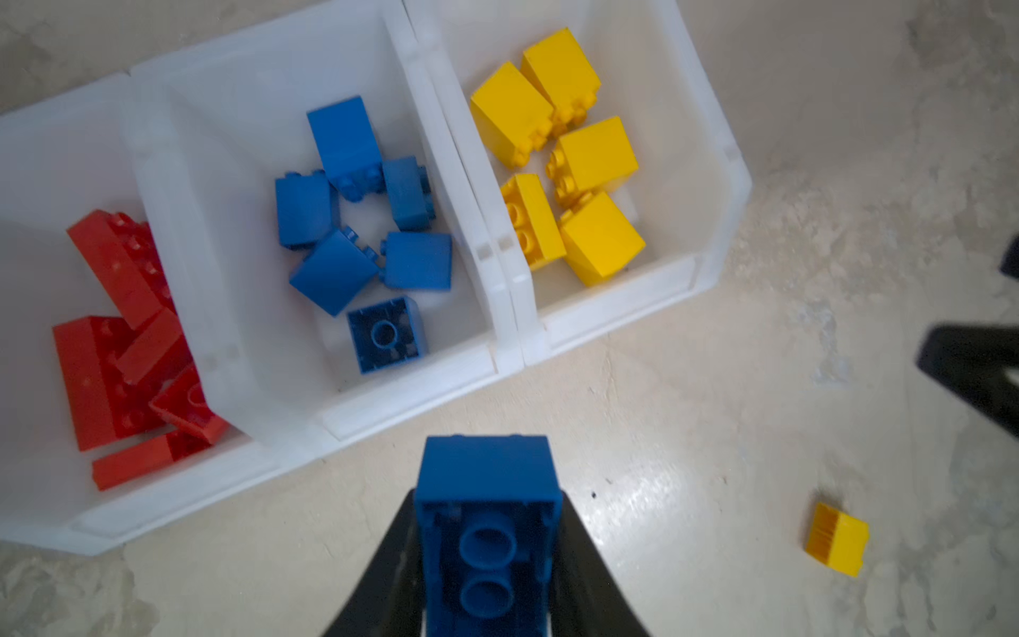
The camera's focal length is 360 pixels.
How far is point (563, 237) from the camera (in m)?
0.21
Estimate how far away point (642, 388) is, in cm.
23.1
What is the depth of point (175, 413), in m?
0.19
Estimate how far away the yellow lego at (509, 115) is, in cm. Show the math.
Real size: about 4.8 cm
Edge pixels: (481, 86), (541, 148)
Size in pixels = sqrt((541 - 481)^2 + (148 - 86)^2) = 86 px
Distance = focal length * real size / size in pixels = 360 * 4.8 / 86 = 20.1 cm
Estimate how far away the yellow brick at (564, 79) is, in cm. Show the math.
Real size: about 3.3 cm
Edge pixels: (540, 92), (591, 66)
Size in pixels = sqrt((591 - 540)^2 + (92 - 66)^2) = 57 px
Distance = focal length * real size / size in pixels = 360 * 3.3 / 57 = 20.8 cm
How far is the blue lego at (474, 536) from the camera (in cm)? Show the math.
Real size: about 2.9 cm
Edge pixels: (421, 536), (555, 536)
Size in pixels = 555 - 421 = 134 px
Distance = focal length * real size / size in pixels = 360 * 2.9 / 134 = 7.8 cm
